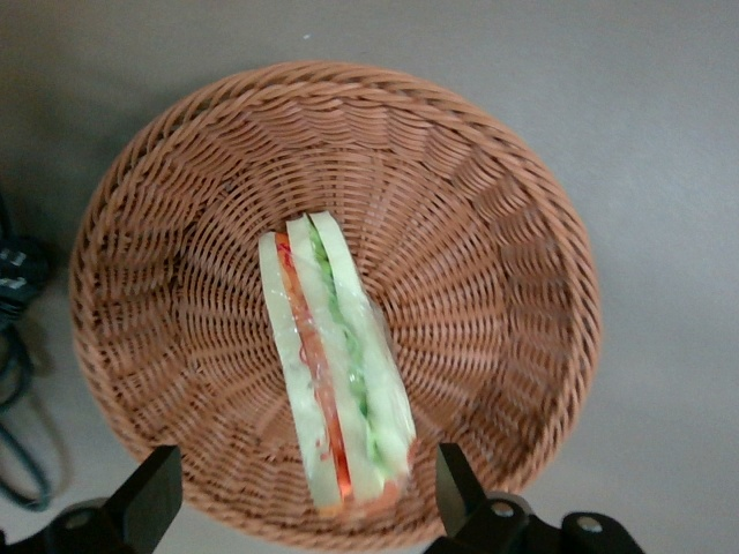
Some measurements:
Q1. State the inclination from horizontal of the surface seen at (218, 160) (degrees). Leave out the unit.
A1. 61

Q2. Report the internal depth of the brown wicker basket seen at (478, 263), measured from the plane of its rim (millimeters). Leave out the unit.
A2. 45

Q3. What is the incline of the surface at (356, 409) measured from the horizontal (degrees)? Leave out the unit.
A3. 30

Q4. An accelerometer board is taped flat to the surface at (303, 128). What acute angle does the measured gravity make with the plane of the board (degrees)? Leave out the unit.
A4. 31

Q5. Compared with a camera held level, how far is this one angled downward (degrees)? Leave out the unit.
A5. 74

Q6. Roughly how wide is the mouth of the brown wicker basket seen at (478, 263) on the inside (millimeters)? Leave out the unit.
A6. 266

